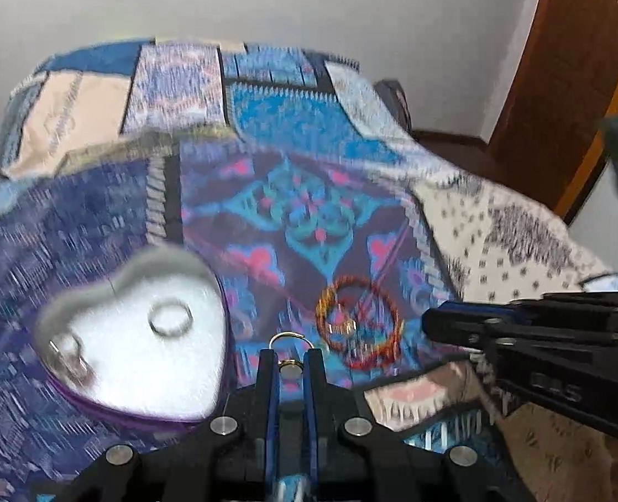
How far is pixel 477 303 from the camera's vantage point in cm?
16.9

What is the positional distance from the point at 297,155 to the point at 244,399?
0.262 metres

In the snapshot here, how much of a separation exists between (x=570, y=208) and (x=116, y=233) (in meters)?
1.301

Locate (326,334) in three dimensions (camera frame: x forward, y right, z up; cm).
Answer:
(19.9, 1.1, -5.0)

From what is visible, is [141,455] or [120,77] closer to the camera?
[141,455]

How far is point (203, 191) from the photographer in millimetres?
238

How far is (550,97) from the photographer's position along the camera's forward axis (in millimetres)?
1398

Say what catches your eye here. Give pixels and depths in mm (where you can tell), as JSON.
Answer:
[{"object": "gold ring", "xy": [290, 345]}, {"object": "heart-shaped box", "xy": [137, 328], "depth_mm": 147}]

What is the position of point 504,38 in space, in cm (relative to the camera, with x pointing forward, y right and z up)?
(148.8, 117.3, 128.6)

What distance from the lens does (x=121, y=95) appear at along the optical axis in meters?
0.480

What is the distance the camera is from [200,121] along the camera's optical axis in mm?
484

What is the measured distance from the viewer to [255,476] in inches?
2.46

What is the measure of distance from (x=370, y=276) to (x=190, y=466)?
0.625ft

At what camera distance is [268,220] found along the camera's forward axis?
0.230m

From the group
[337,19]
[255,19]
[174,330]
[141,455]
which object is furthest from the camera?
[337,19]

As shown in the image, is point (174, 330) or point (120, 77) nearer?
point (174, 330)

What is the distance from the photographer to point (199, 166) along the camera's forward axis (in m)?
0.254
